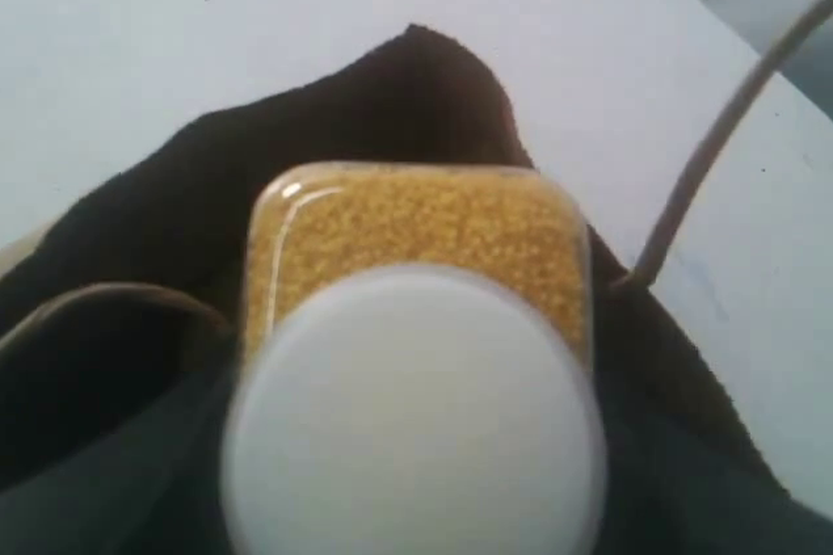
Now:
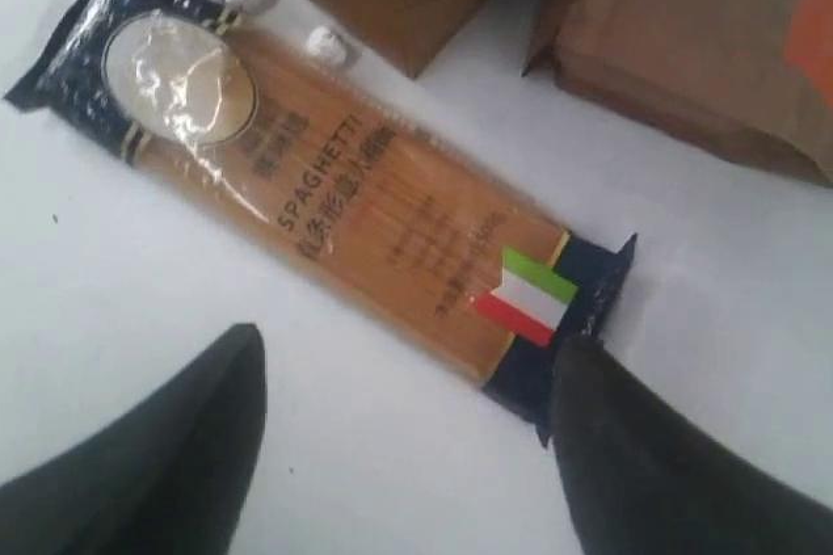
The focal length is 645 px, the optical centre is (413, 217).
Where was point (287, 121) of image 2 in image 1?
out of view
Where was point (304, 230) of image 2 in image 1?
out of view
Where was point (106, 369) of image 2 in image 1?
out of view
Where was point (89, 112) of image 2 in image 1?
out of view
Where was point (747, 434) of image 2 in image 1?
out of view
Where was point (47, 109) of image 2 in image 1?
out of view
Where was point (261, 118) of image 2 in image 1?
out of view
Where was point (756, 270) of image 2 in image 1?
out of view
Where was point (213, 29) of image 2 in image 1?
out of view
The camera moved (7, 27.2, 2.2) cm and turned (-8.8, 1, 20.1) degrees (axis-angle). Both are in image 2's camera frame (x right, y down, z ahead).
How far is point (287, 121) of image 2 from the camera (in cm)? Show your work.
Same point in image 1: out of view, so can't triangulate
Depth ≈ 30.3 cm
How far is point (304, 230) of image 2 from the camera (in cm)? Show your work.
Same point in image 1: out of view, so can't triangulate
Depth ≈ 29.3 cm
